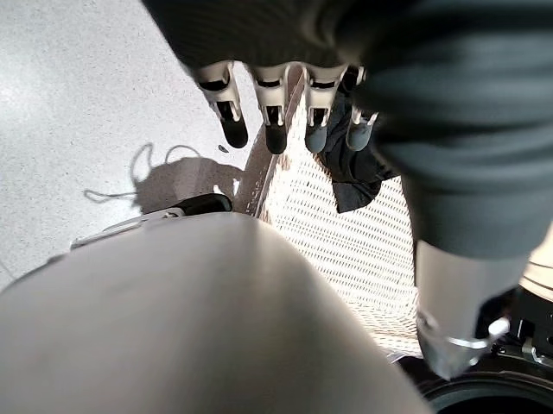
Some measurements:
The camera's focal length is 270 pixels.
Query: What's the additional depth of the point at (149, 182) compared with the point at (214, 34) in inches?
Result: 18.9 in
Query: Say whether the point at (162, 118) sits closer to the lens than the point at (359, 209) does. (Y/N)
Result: N
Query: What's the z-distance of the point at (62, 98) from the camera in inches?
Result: 19.3 in
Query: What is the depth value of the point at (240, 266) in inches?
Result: 6.6 in
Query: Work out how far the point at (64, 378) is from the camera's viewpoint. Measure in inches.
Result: 4.2 in
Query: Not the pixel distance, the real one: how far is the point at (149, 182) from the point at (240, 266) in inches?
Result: 18.3 in
